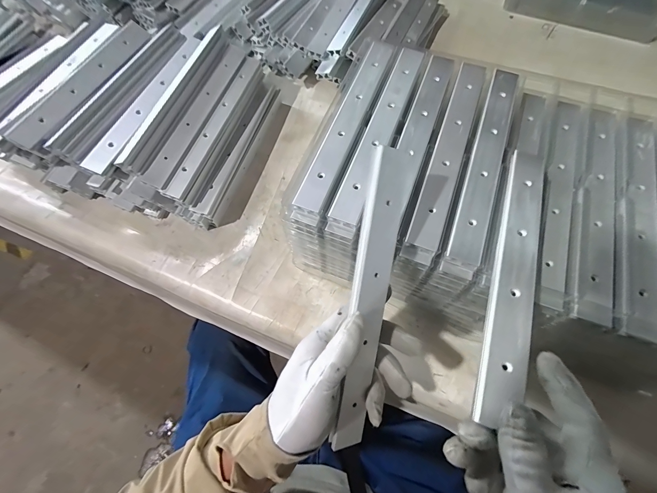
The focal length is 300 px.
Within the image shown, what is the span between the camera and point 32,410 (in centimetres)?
89.0

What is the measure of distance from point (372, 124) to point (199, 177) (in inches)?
9.26

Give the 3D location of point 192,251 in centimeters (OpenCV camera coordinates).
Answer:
(-19.0, 0.7, 41.8)

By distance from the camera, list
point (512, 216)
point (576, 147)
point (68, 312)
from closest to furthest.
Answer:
point (512, 216) → point (576, 147) → point (68, 312)

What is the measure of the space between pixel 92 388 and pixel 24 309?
352mm

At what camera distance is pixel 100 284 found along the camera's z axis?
103.6 centimetres

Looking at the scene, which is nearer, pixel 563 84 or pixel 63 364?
pixel 563 84

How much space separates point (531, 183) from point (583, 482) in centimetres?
23.7

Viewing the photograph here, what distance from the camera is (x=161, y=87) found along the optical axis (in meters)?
0.40

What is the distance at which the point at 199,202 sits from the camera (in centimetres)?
40.1

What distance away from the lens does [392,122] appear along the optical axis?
334 mm

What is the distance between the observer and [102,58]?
1.347 ft

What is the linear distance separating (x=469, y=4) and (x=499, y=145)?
18.83 inches

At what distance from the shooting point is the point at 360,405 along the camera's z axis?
0.886 feet

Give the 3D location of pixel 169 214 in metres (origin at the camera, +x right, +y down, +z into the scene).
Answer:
(-0.232, -0.046, 0.437)

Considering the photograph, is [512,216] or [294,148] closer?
[512,216]

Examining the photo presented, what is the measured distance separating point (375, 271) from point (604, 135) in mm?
317

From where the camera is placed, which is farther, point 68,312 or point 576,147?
point 68,312

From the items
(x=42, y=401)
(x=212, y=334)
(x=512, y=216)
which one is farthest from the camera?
(x=42, y=401)

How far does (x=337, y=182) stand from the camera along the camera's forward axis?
0.31 m

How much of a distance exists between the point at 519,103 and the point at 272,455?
0.44 metres

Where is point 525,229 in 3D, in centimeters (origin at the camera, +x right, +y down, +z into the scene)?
(17.8, -1.5, 27.0)

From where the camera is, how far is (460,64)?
0.36 m
